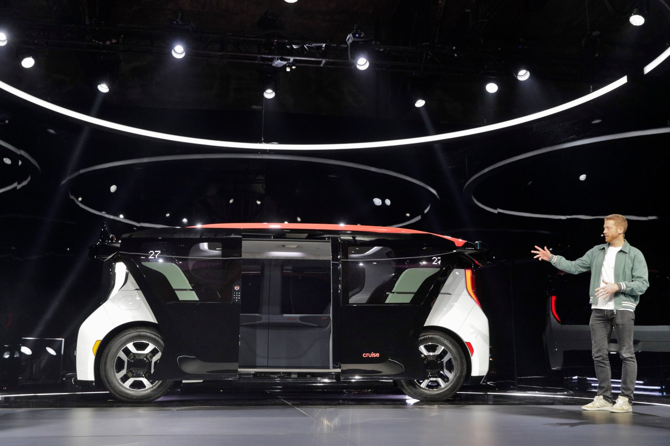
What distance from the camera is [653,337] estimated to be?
6.26 meters

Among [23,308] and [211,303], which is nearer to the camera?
[211,303]

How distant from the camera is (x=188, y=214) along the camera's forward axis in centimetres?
800

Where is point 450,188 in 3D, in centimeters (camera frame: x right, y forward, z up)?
(163, 838, 50)

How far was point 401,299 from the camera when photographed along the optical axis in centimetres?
497

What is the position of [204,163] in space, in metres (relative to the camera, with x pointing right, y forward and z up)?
(-1.81, 8.19, 0.83)

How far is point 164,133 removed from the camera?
26.6 feet

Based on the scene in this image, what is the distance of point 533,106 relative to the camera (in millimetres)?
9383

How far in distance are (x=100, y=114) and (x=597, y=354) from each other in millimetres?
6670

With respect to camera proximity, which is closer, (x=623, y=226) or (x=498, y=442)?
(x=498, y=442)

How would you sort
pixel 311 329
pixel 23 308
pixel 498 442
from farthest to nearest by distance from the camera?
pixel 23 308 → pixel 311 329 → pixel 498 442

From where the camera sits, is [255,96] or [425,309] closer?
[425,309]

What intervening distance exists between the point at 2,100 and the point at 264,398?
4862 mm

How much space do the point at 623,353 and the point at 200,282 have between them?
3324 millimetres

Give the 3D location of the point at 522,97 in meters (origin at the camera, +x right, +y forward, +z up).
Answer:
(3.00, 9.44, 2.00)

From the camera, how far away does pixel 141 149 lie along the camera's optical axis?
8047mm

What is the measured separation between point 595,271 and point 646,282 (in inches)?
14.5

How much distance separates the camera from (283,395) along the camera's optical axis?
18.8 feet

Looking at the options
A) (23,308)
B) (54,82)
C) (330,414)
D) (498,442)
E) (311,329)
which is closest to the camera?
(498,442)

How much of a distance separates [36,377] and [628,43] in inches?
366

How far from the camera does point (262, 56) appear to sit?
7.23 meters

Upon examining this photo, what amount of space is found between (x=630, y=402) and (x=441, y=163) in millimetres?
4585

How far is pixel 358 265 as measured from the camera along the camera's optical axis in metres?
5.02
